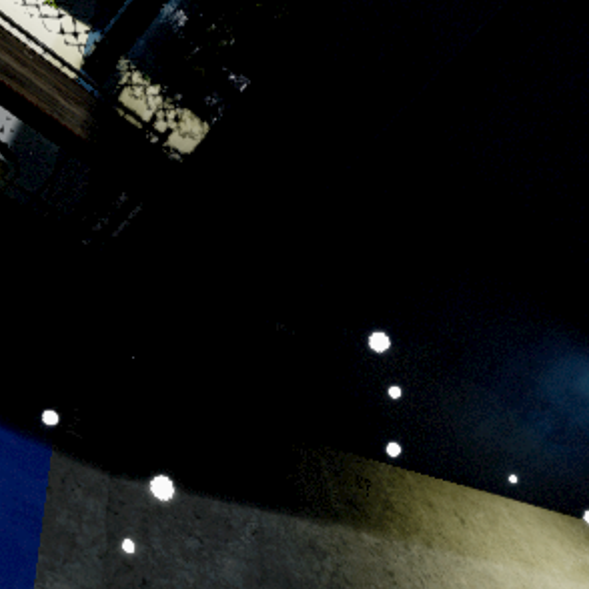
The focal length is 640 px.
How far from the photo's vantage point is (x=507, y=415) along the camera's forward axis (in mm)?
7395

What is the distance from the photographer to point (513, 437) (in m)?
7.63

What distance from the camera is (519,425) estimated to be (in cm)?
753

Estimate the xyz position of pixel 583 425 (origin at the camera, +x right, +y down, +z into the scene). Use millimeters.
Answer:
(3373, 1497, 7799)

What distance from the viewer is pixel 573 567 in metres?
7.74

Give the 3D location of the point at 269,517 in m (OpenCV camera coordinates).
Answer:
(-0.23, 1.89, 5.66)

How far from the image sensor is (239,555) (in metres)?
5.14

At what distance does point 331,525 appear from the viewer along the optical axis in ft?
19.8

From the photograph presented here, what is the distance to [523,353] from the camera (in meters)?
6.92

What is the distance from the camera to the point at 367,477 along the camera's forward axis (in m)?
6.95

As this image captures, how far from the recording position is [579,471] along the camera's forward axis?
8.27m

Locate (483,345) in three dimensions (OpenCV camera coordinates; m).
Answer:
(1.93, 0.49, 6.72)
